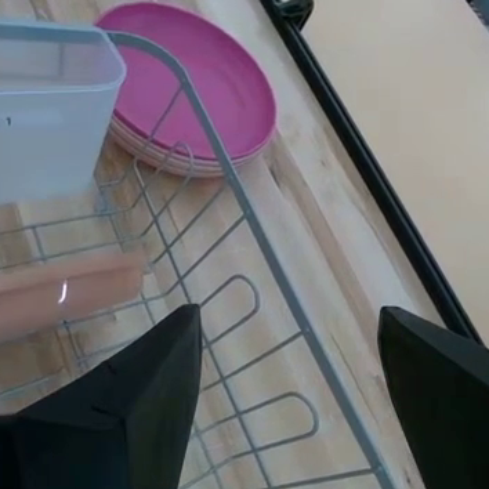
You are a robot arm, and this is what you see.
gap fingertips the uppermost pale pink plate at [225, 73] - 17 inches
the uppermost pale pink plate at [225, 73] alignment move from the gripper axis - left: 2 inches, up: 3 inches
